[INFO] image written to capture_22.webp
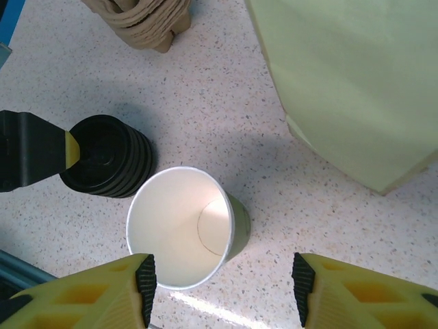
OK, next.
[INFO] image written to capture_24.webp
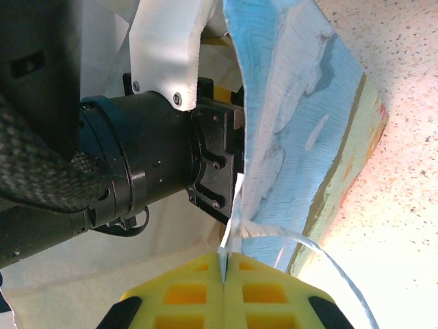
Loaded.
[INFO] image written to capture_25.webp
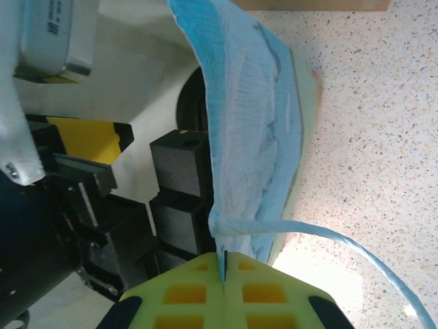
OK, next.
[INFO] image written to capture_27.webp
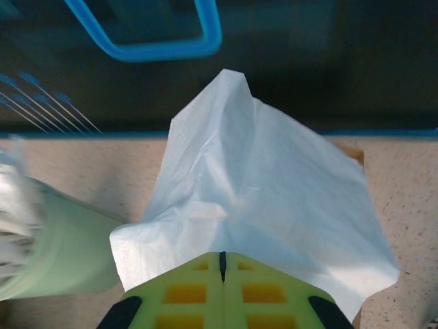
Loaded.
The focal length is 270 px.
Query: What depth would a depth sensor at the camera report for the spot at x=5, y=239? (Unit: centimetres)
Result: 18.7cm, roughly.
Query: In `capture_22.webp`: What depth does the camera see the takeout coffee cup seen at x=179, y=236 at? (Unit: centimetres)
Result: Looks like 26.8cm.
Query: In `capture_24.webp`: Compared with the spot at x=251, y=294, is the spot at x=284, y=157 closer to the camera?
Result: No.
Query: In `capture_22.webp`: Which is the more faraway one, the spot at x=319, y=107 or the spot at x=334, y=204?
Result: The farther one is the spot at x=334, y=204.
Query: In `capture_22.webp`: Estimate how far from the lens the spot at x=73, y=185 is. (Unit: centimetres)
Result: Estimated at 29.4cm.
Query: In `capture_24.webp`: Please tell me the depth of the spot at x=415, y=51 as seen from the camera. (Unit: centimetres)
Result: 25.4cm.
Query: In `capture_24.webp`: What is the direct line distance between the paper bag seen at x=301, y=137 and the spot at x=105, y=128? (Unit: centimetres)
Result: Roughly 8.9cm in a straight line.
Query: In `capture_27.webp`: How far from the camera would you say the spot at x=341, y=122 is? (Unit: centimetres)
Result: 36.1cm, roughly.
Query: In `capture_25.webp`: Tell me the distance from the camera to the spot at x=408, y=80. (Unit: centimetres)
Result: It's about 27.5cm away.
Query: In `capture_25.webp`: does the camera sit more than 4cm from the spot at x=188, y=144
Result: Yes.
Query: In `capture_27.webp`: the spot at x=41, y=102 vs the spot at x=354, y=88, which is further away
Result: The spot at x=41, y=102 is farther.
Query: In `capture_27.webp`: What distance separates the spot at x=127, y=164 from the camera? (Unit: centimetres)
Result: 41.1cm, roughly.
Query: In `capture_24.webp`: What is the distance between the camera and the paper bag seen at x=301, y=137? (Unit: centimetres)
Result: It's roughly 13.0cm from the lens.
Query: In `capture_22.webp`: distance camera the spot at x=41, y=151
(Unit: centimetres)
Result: Roughly 22.2cm.
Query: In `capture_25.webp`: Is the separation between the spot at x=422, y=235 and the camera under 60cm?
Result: Yes.
